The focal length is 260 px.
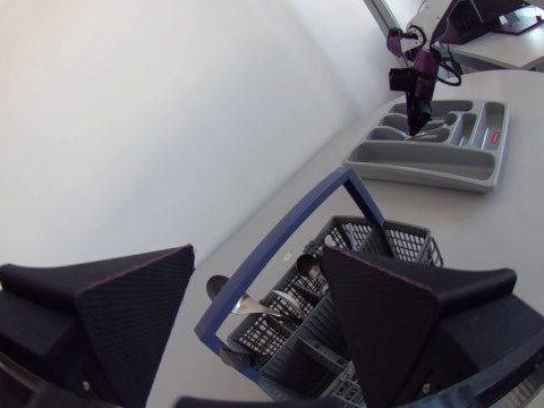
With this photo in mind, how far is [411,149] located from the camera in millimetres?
482

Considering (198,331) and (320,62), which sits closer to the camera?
(198,331)

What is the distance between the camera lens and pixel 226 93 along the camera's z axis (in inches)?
27.47

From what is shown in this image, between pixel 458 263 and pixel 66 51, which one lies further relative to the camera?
pixel 66 51

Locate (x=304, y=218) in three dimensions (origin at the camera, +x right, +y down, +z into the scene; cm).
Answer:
(2.8, 1.2, 21.8)

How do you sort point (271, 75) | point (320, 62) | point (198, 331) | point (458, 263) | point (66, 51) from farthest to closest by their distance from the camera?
point (320, 62)
point (271, 75)
point (66, 51)
point (458, 263)
point (198, 331)

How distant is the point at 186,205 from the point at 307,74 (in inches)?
23.53

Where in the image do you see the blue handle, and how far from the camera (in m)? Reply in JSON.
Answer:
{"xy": [279, 245], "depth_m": 0.206}

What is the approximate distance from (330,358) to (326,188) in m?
0.162

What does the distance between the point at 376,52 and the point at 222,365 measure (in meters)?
1.246

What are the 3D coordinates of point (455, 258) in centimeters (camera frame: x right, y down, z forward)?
(26.1, 8.3, 29.3)

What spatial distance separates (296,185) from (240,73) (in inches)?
15.11

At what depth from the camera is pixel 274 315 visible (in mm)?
289

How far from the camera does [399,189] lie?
0.474 metres

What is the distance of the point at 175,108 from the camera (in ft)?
2.103

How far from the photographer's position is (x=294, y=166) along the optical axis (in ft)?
2.752

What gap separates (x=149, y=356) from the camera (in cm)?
6.5

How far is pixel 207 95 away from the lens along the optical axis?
2.213ft
